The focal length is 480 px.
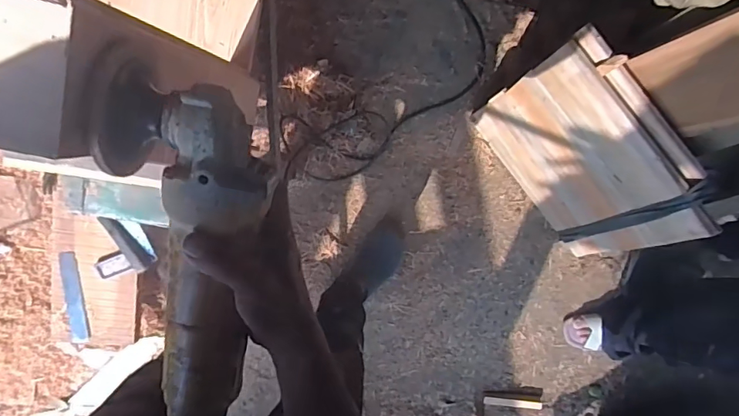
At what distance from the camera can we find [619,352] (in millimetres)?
1220

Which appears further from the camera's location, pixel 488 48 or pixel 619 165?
pixel 488 48

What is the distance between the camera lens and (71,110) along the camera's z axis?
0.951 ft

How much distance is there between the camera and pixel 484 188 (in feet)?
4.150

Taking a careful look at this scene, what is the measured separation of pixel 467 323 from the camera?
1.258 metres

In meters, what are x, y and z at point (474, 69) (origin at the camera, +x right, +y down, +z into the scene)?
(0.275, -0.359, 1.234)

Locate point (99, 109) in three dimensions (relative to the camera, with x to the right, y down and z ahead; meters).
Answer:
(-0.165, -0.060, 0.307)

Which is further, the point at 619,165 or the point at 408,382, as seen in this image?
the point at 408,382

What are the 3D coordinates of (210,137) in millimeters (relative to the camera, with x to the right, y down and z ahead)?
(-103, -46, 321)

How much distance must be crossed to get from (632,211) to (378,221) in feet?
1.967

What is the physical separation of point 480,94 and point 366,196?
0.400m

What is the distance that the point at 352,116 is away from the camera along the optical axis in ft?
3.972

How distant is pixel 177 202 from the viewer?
0.332 m

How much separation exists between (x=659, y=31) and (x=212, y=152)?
87.7 cm

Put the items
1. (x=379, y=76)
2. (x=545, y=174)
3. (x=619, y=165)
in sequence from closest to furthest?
1. (x=619, y=165)
2. (x=545, y=174)
3. (x=379, y=76)

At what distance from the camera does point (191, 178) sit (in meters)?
0.323

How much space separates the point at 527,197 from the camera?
125.0cm

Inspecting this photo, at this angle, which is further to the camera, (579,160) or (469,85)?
(469,85)

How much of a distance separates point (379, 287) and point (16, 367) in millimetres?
928

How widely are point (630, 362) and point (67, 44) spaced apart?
4.499ft

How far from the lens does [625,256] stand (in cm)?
126.4

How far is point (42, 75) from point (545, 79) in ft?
2.880

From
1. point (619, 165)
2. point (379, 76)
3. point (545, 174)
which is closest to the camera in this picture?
point (619, 165)
